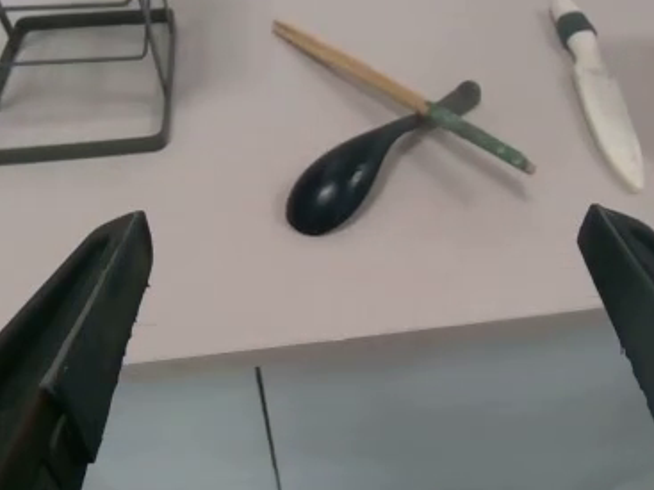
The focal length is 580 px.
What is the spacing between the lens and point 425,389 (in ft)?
1.210

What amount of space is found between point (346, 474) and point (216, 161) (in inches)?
11.64

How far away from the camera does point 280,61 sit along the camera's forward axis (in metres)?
0.419

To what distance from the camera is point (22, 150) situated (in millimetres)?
341

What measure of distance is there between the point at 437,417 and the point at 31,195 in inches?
11.89

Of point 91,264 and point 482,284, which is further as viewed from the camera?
point 482,284

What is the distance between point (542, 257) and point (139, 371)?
0.684 feet

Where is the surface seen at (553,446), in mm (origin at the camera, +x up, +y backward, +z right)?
(-185, -533, 207)

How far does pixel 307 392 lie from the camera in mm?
343

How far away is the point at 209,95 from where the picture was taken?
1.286 ft

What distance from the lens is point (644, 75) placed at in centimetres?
42.2

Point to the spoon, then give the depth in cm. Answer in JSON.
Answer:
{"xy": [355, 177], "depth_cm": 30.8}

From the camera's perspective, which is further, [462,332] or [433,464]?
[433,464]

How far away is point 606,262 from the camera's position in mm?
118

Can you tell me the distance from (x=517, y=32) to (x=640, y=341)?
40.4cm

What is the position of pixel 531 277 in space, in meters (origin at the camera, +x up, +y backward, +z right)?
(-0.016, -0.297, 0.104)

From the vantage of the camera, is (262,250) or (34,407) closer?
(34,407)

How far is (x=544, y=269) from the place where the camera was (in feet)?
0.988
